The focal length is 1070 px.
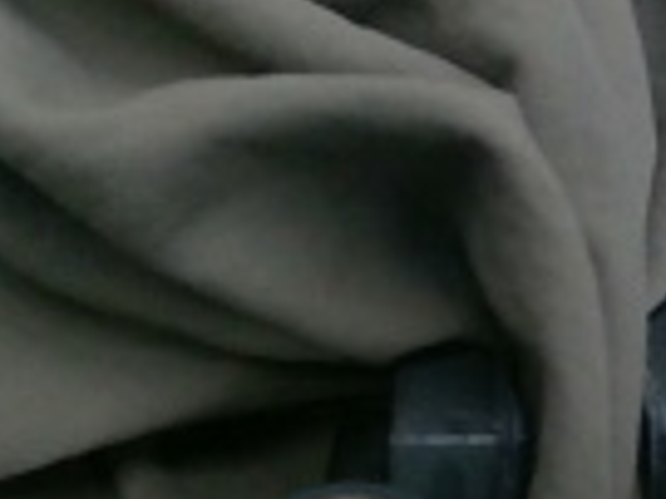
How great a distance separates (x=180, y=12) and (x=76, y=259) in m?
0.02

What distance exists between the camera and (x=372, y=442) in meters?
0.09

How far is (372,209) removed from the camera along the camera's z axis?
0.09m

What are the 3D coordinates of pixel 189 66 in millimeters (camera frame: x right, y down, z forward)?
(-12, -15, 91)

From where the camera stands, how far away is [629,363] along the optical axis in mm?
81

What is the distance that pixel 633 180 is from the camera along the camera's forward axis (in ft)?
0.28

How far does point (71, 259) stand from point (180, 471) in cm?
2.4

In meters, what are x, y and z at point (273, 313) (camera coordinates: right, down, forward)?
(-0.005, 0.005, 0.089)

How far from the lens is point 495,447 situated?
7.9 cm

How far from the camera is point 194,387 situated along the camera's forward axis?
96 mm

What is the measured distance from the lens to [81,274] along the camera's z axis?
0.09 metres

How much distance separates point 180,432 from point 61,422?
1.2cm

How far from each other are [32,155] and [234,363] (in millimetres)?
25

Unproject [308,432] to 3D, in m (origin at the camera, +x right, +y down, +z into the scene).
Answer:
(-0.002, 0.018, 0.105)

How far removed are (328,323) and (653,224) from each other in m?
0.03

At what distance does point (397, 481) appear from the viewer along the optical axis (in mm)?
79

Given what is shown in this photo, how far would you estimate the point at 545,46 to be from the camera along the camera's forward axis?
8.4cm
